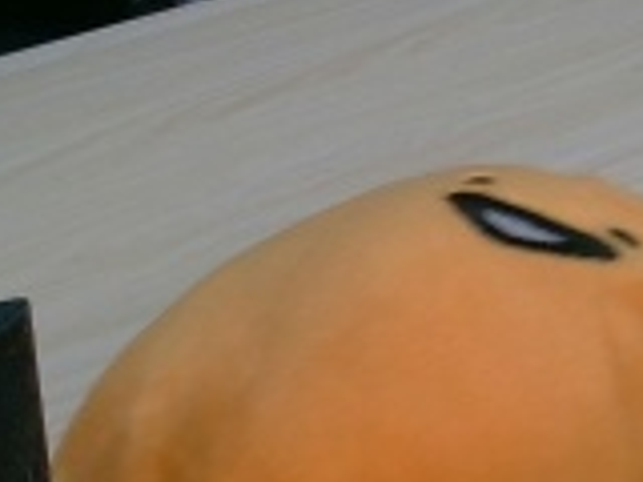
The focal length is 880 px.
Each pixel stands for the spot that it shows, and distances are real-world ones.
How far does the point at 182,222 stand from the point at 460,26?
174mm

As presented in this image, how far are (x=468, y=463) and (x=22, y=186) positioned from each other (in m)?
0.29

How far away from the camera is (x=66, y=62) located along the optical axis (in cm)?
43.4

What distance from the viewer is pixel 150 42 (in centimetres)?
43.7

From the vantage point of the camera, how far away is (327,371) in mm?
103

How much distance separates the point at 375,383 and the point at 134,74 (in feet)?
1.10

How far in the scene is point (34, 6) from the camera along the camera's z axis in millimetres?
1717

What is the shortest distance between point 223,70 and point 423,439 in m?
0.33

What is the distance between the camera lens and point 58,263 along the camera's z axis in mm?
312

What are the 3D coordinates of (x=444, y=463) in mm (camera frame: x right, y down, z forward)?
(14, 25, 97)

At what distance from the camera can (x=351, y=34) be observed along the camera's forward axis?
0.42m

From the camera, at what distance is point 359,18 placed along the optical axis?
1.407 ft

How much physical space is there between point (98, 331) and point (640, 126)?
0.692 ft

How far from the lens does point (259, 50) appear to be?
417 mm

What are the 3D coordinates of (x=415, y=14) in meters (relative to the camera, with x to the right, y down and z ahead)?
(0.047, -0.110, 0.426)

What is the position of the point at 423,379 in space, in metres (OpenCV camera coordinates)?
(0.013, 0.017, 0.106)

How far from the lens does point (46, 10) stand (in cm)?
172.5
